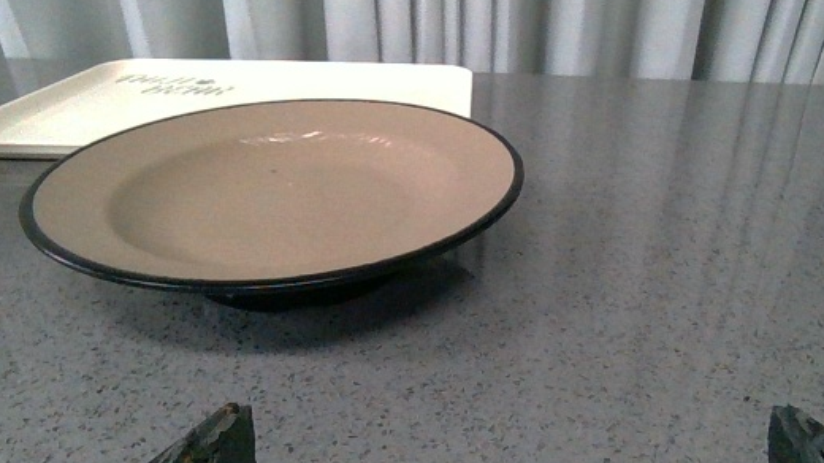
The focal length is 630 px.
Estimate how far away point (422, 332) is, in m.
0.265
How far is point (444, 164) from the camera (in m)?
0.341
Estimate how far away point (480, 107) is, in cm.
56.7
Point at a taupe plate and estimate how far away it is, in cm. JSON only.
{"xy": [259, 198], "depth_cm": 34.3}
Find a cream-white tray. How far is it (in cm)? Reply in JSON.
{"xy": [118, 95], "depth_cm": 58.3}
